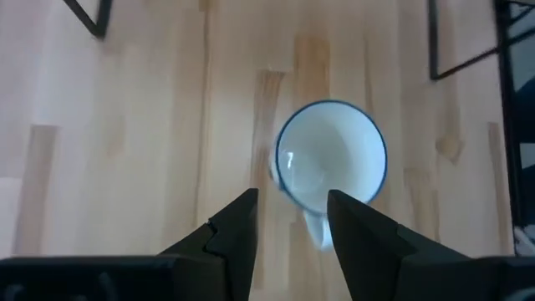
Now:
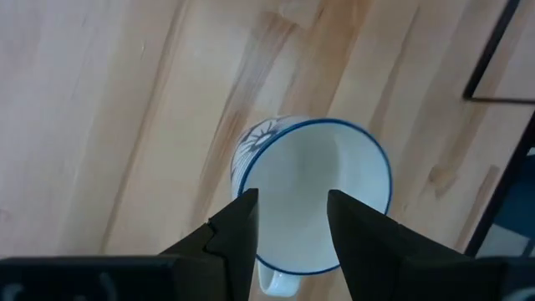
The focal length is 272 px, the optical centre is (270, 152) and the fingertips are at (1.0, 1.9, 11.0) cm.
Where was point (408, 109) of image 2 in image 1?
[390, 102]
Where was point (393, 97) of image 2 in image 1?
[374, 98]
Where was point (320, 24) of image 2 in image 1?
[300, 66]
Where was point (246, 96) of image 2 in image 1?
[264, 133]
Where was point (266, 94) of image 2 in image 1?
[278, 127]
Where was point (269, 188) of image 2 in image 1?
[304, 185]
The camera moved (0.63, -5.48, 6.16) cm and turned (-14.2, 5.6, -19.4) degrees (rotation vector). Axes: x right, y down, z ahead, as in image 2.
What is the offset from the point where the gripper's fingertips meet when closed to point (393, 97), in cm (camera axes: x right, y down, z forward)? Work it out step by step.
In image 1: (374, 98)
Lens distortion: small
With the camera's turn undone = (374, 98) rotated by (14.2, -5.6, 19.4) degrees = (374, 63)
Disparity in y = 63 - 97 = -34 px
Pixels from centre = 63 - 152 = -89 px
Depth = (focal length * move down - pixels from centre * move ahead) / disparity = (272 * (-5.48) - (-89) * 6.16) / (-34) = (-1490.56 - (-548.24)) / (-34) = -942.32 / (-34) = 27.7 cm
Right of the camera = (x - centre x) * depth / focal length = (393 - 270) * 27.7 / 272 = 12.5 cm
Down from the camera = (y - centre y) * depth / focal length = (97 - 152) * 27.7 / 272 = -5.6 cm
From the fingertips = (right, down, depth) - fingertips = (12.5, -5.6, 27.7) - (1.0, 1.9, 11.0) = (11.5, -7.5, 16.7) cm
If I closed now, would that point be between the fingertips? no
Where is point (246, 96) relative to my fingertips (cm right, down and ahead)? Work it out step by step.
In image 1: (264, 133)
Lens distortion: small
With the camera's turn undone = (264, 133) rotated by (14.2, -5.6, 19.4) degrees = (256, 58)
Disparity in y = 58 - 96 = -38 px
Pixels from centre = 58 - 152 = -94 px
Depth = (focal length * move down - pixels from centre * move ahead) / disparity = (272 * (-5.48) - (-94) * 6.16) / (-38) = (-1490.56 - (-579.04)) / (-38) = -911.52 / (-38) = 24.0 cm
Right of the camera = (x - centre x) * depth / focal length = (246 - 270) * 24.0 / 272 = -2.1 cm
Down from the camera = (y - centre y) * depth / focal length = (96 - 152) * 24.0 / 272 = -4.9 cm
From the fingertips = (right, down, depth) - fingertips = (-2.1, -4.9, 24.0) - (1.0, 1.9, 11.0) = (-3.1, -6.8, 13.0) cm
If I closed now, would that point be between the fingertips? no
